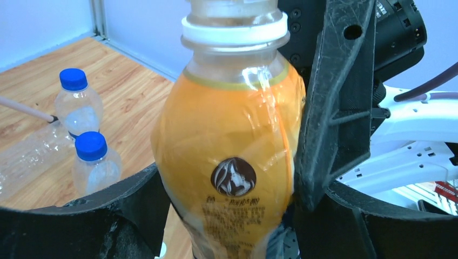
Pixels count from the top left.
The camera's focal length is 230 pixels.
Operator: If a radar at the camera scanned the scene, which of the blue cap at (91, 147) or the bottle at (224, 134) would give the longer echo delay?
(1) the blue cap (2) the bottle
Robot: 1
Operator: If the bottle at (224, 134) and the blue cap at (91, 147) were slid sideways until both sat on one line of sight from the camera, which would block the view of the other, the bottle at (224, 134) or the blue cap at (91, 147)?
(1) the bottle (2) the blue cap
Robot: 1
